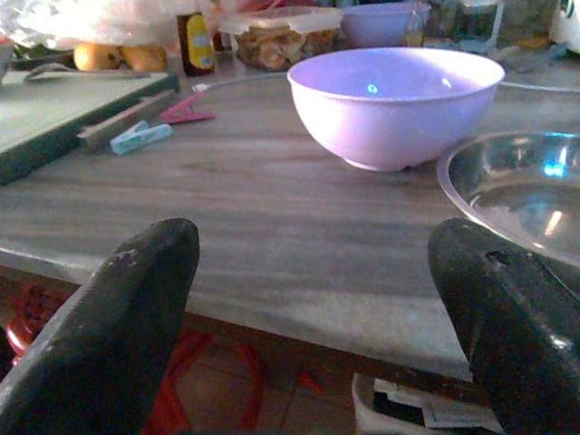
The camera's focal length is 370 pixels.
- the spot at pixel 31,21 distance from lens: 19.5 inches
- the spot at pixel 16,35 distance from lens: 20.8 inches
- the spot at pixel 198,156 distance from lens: 11.7 inches
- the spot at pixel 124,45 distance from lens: 19.4 inches
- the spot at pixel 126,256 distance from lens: 2.9 inches
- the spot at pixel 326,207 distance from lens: 8.8 inches
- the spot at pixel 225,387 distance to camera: 32.9 inches
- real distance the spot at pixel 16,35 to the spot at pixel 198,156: 17.7 inches
